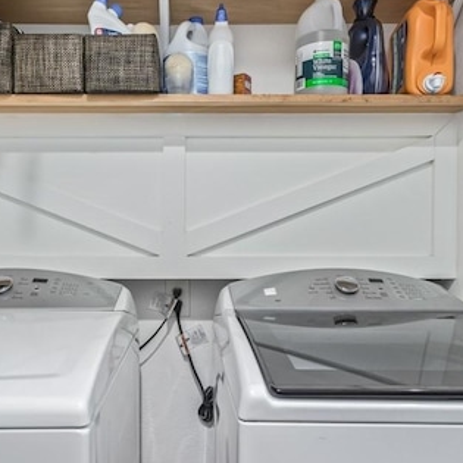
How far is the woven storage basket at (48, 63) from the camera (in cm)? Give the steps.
Opposite edges: (13, 64), (83, 64)
Actual size ≈ 21.0 cm
Size in the image = 83 - 13 = 70 px
Focal length ≈ 480 px
Depth = focal length * actual size / size in the image = 480 * 21.0 / 70 = 144.0 cm
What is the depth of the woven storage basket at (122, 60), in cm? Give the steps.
Opposite edges: (84, 64), (161, 64)
Actual size ≈ 22.8 cm
Size in the image = 161 - 84 = 77 px
Depth = focal length * actual size / size in the image = 480 * 22.8 / 77 = 142.1 cm
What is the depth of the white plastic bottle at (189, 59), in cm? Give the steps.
Opposite edges: (192, 16), (192, 93)
Actual size ≈ 25.1 cm
Size in the image = 93 - 16 = 77 px
Depth = focal length * actual size / size in the image = 480 * 25.1 / 77 = 156.5 cm
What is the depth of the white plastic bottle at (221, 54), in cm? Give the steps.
Opposite edges: (221, 3), (221, 94)
Actual size ≈ 29.7 cm
Size in the image = 94 - 3 = 91 px
Depth = focal length * actual size / size in the image = 480 * 29.7 / 91 = 156.7 cm
